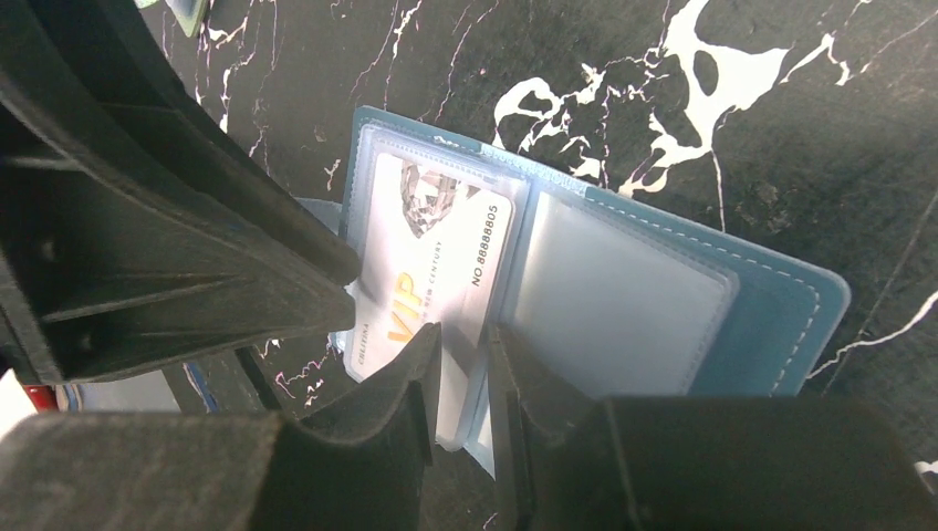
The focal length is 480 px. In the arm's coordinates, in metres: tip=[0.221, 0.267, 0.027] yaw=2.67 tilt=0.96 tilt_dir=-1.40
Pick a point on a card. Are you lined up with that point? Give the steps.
Card: pixel (438, 218)
Going straight down, the gripper lands at: (468, 330)
Offset right in the picture ≈ -0.011 m
Offset up in the picture ≈ 0.035 m
Picture right, in the arm's axes = (cos(yaw), sin(yaw)) = (cos(2.67), sin(2.67)) = (-0.891, 0.454)
Picture up, in the arm's axes = (-sin(yaw), cos(yaw)) = (-0.454, -0.891)
Move = offset right * picture right + offset up * picture up = -0.011 * (-0.891, 0.454) + 0.035 * (-0.454, -0.891) = (-0.006, -0.036) m
Goal = tip + move = (0.221, 0.267) + (-0.006, -0.036) = (0.215, 0.231) m
Distance to move = sqrt((-0.006)^2 + (-0.036)^2) = 0.036 m
Lined up (within 0.02 m)? 0.036 >= 0.02, so no
